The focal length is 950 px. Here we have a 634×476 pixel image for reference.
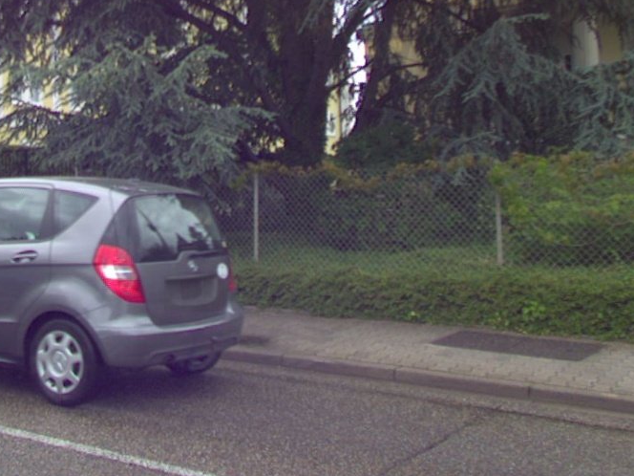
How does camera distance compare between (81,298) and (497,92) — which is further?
(497,92)

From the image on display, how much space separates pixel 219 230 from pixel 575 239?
5775 mm

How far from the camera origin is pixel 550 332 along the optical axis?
9.72 m

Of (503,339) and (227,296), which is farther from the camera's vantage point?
(503,339)

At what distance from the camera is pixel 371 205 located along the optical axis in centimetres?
1327

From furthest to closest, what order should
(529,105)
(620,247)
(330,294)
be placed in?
(529,105)
(620,247)
(330,294)

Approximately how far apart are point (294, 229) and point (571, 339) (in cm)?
362

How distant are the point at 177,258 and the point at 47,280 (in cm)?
105

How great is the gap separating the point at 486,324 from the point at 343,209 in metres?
4.14

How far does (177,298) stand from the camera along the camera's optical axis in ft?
19.8

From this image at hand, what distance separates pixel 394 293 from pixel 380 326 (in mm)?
400

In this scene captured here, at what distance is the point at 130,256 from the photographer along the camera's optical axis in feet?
20.3

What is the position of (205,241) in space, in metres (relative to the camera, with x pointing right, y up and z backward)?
(-0.69, -0.03, -6.00)

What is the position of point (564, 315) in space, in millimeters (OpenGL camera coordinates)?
(2163, -669, -9682)

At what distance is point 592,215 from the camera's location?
11.0 metres

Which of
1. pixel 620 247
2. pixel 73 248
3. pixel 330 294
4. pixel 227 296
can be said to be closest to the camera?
pixel 227 296

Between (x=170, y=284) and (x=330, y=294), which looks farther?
(x=330, y=294)

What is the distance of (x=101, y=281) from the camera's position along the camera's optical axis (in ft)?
20.4

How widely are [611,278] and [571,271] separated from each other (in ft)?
3.02

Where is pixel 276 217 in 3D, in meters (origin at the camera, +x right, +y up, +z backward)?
(-0.30, 0.14, -6.96)

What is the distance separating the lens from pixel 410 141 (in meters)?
14.1

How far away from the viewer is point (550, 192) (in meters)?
11.7

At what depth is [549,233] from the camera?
416 inches
